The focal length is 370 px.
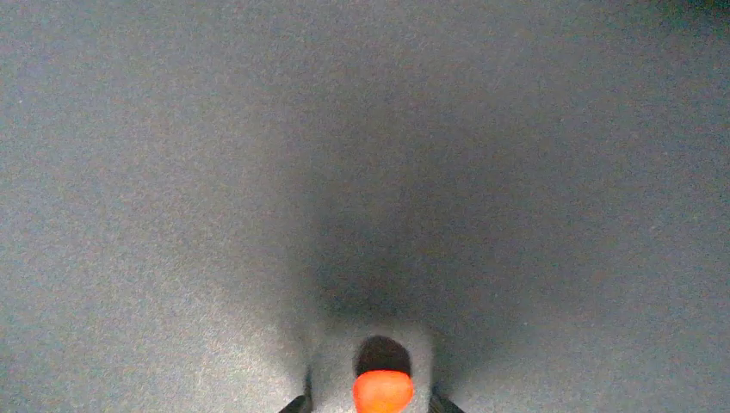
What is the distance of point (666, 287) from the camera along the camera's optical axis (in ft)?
0.331

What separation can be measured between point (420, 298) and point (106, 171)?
0.309ft

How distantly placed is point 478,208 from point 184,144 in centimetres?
8.1

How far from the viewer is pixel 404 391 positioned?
9.9 centimetres

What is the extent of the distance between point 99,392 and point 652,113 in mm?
176

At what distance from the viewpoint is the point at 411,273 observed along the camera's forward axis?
0.103 meters

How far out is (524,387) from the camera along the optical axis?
107 millimetres

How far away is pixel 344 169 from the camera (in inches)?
3.92

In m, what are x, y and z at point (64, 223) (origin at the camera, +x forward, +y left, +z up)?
(0.105, 0.085, -0.004)

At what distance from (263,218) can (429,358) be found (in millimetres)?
62

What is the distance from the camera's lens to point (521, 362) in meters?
0.106

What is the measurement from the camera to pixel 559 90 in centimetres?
9.4

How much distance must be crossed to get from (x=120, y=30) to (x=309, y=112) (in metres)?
0.054

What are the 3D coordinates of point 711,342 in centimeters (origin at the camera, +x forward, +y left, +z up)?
(10.3, -9.7, -3.7)

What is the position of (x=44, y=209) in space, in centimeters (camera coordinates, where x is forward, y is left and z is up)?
(10.5, 9.0, 0.0)

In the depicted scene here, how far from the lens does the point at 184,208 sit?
0.338ft

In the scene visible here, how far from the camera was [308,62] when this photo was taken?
9.6 cm

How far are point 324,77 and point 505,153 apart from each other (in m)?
0.051
